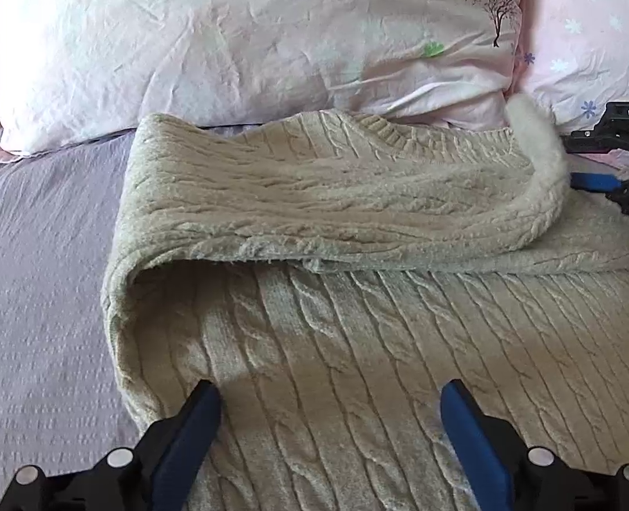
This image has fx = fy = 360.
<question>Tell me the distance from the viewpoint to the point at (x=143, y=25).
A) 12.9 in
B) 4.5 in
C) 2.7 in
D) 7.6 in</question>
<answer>D) 7.6 in</answer>
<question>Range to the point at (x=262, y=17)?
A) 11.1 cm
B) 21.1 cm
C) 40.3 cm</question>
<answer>B) 21.1 cm</answer>
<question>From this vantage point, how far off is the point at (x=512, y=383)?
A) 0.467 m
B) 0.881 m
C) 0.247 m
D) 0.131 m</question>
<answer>D) 0.131 m</answer>
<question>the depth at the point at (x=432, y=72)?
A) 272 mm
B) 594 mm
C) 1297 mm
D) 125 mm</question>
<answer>A) 272 mm</answer>
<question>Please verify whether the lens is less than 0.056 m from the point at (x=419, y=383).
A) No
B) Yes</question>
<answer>A) No</answer>
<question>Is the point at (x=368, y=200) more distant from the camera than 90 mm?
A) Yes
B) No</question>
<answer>A) Yes</answer>
